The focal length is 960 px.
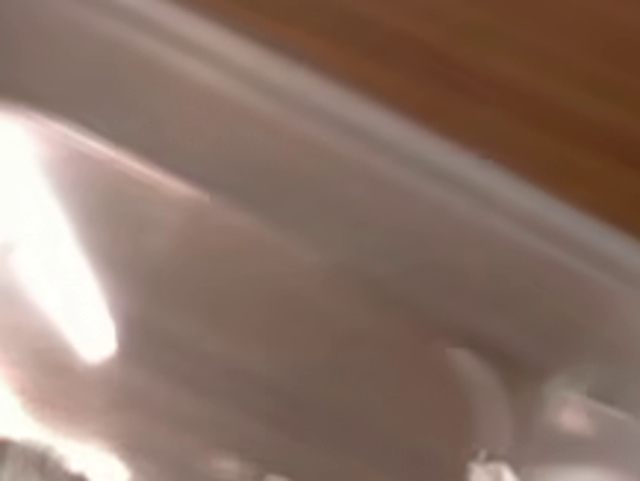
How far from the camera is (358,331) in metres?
0.344

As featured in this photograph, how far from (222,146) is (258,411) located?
0.102 m

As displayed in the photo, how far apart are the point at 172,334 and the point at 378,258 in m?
0.080

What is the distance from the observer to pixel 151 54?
1.235 ft

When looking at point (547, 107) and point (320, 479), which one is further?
point (547, 107)

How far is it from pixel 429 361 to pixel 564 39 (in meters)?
0.144

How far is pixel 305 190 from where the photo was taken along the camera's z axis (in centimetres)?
36.1

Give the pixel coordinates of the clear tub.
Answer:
[243, 287]

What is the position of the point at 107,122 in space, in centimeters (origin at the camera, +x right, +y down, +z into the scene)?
(-8.0, -4.4, 36.6)

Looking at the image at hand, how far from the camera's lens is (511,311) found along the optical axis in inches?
13.79

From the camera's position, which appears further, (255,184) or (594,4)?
(594,4)

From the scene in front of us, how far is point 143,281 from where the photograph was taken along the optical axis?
34.6cm

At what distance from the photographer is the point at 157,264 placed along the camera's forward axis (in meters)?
0.349

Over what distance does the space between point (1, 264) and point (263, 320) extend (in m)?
0.097

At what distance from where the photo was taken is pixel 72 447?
0.326m

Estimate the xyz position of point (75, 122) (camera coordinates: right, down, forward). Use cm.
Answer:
(-9.3, -4.4, 36.5)

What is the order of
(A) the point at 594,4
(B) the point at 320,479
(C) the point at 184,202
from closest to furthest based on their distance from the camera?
(B) the point at 320,479
(C) the point at 184,202
(A) the point at 594,4

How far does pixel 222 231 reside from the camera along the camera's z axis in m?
0.354
